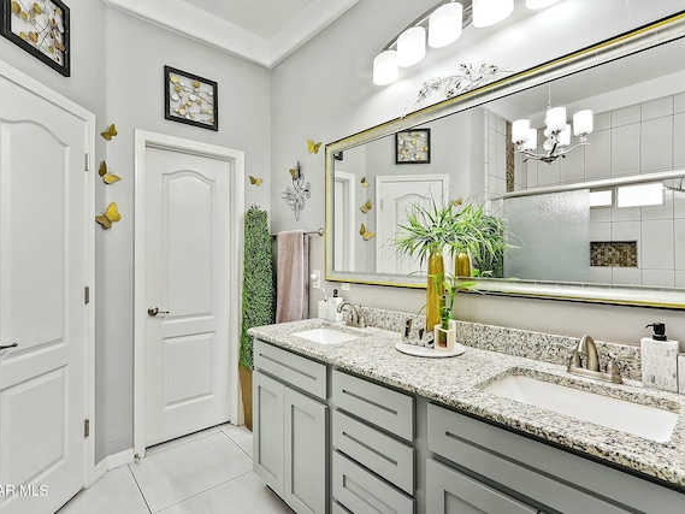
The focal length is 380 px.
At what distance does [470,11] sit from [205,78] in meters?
1.93

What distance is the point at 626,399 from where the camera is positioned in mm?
1119

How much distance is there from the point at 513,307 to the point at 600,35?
1043mm

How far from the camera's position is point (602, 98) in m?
1.33

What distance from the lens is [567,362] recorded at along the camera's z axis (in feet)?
4.49

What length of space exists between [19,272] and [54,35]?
1.22 meters

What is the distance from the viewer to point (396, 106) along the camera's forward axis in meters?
2.08

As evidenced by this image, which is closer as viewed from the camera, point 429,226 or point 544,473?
point 544,473

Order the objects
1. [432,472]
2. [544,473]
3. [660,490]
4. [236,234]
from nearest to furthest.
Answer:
[660,490], [544,473], [432,472], [236,234]

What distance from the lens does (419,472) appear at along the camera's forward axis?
1244 mm

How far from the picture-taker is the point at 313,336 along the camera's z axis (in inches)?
87.3

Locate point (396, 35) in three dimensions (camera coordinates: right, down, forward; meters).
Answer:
(0.30, -1.21, 2.07)

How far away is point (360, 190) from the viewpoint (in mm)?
2299

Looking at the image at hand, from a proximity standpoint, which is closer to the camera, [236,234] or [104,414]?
[104,414]

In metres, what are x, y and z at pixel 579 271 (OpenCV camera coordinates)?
(0.87, 0.05, 1.39)

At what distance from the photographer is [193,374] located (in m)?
2.79

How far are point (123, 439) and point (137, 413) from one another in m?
0.16

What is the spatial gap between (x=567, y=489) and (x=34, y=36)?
272 cm

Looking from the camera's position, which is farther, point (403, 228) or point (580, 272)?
point (403, 228)

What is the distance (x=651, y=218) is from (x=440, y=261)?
2.48ft

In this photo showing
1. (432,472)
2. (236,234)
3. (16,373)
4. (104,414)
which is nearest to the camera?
(432,472)

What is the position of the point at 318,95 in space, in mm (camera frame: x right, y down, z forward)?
(-166, -1116, 2632)

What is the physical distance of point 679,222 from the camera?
1.17m
